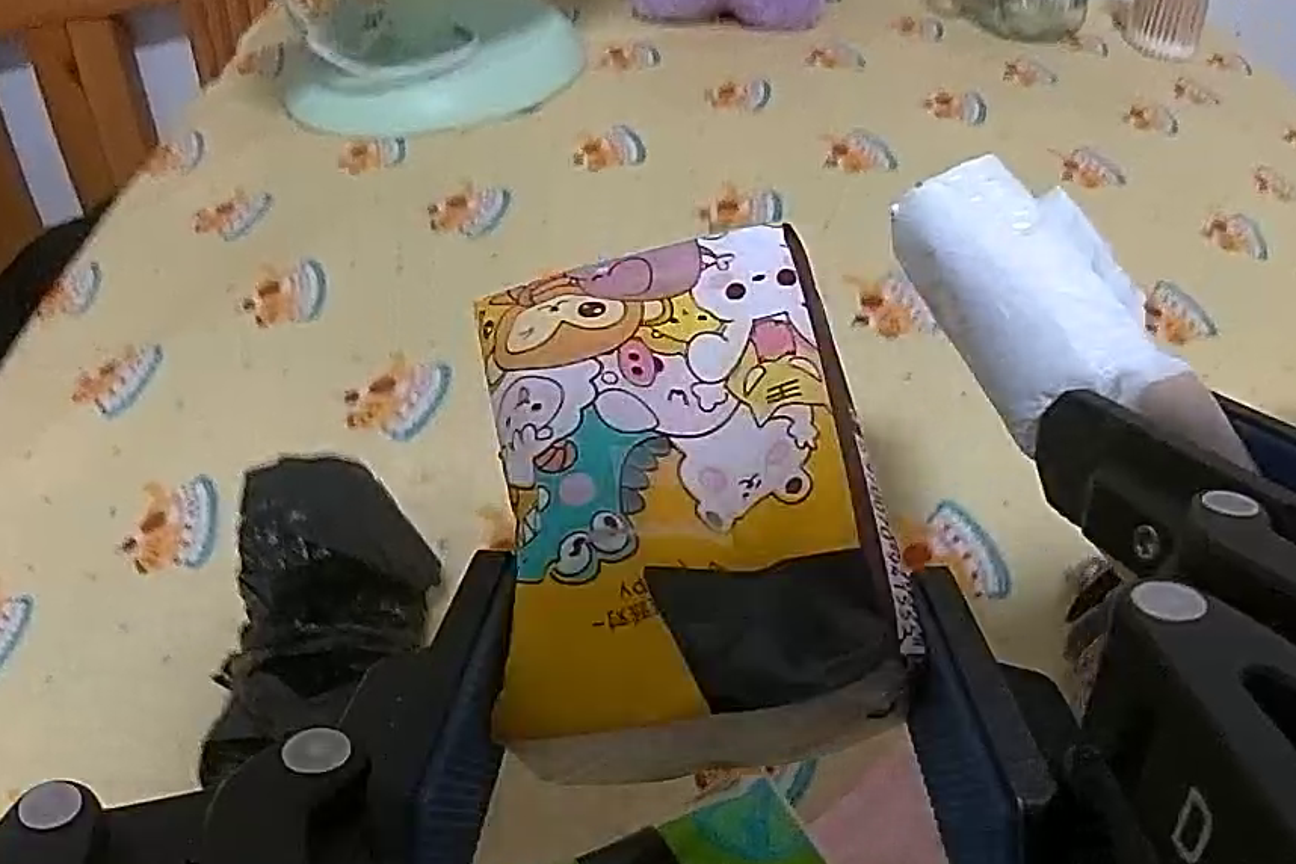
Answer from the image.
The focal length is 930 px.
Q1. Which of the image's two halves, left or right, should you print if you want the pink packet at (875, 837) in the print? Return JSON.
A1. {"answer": "right"}

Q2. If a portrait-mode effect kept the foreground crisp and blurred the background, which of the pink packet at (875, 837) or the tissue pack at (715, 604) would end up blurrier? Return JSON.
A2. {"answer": "the pink packet"}

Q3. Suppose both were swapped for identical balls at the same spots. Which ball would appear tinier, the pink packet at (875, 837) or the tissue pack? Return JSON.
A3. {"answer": "the pink packet"}

